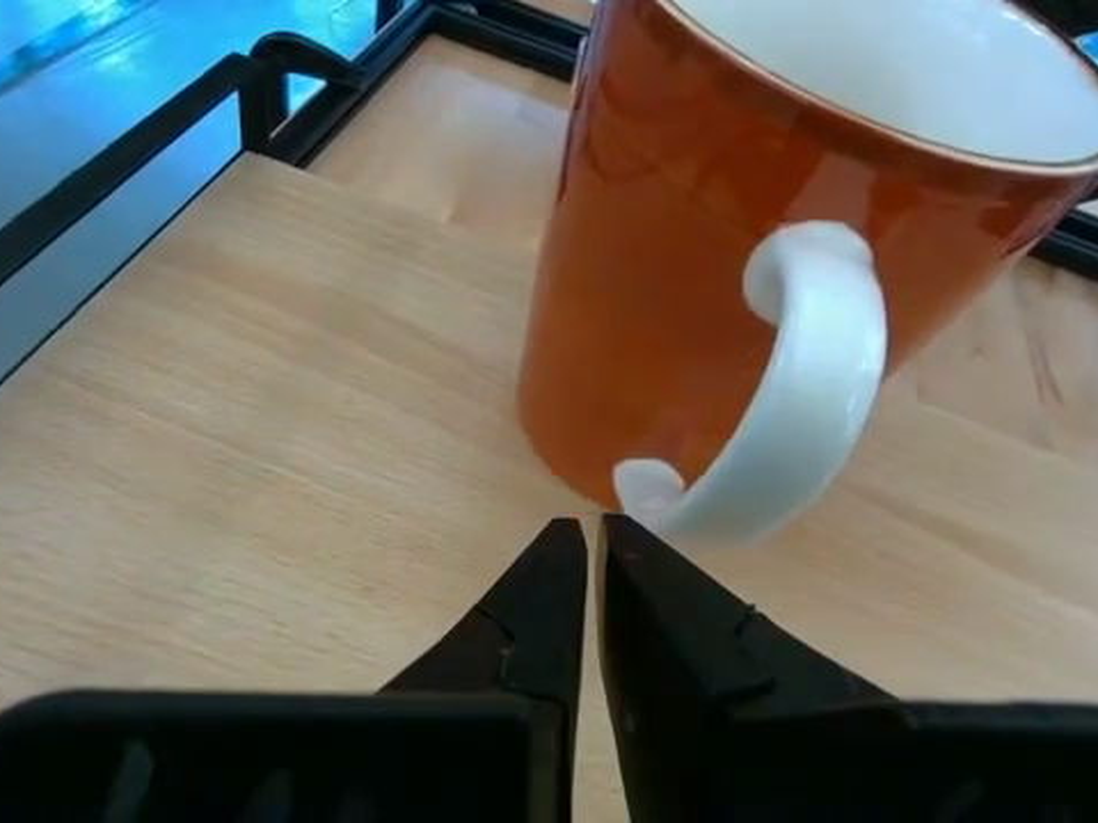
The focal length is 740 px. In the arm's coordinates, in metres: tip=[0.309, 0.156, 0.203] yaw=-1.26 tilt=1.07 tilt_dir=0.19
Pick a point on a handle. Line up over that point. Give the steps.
Handle: at (776, 446)
Where the gripper would land: (503, 709)
Error right in the picture ~ 0.013 m
Error up in the picture ~ -0.004 m
Picture right, in the arm's axes = (cos(yaw), sin(yaw)) = (cos(-1.26), sin(-1.26)) = (0.306, -0.952)
Picture up, in the arm's axes = (-sin(yaw), cos(yaw)) = (0.952, 0.306)
Move = error right * picture right + error up * picture up = 0.013 * (0.306, -0.952) + (-0.004) * (0.952, 0.306) = (0.000, -0.014) m
New position = tip + move = (0.309, 0.156) + (0.000, -0.014) = (0.309, 0.142) m
Length of the move = sqrt(0.000**2 + (-0.014)**2) = 0.014 m
Lined up already (within 0.02 m)? 0.014 < 0.02, so yes
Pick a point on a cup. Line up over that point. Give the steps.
Cup: at (838, 149)
Where the gripper would land: (503, 709)
Error right in the picture ~ 0.020 m
Error up in the picture ~ 0.028 m
Picture right, in the arm's axes = (cos(yaw), sin(yaw)) = (cos(-1.26), sin(-1.26)) = (0.306, -0.952)
Picture up, in the arm's axes = (-sin(yaw), cos(yaw)) = (0.952, 0.306)
Move = error right * picture right + error up * picture up = 0.020 * (0.306, -0.952) + 0.028 * (0.952, 0.306) = (0.033, -0.010) m
New position = tip + move = (0.309, 0.156) + (0.033, -0.010) = (0.342, 0.146) m
Length of the move = sqrt(0.033**2 + (-0.010)**2) = 0.034 m
Lined up already (within 0.02 m)? 0.034 >= 0.02, so no
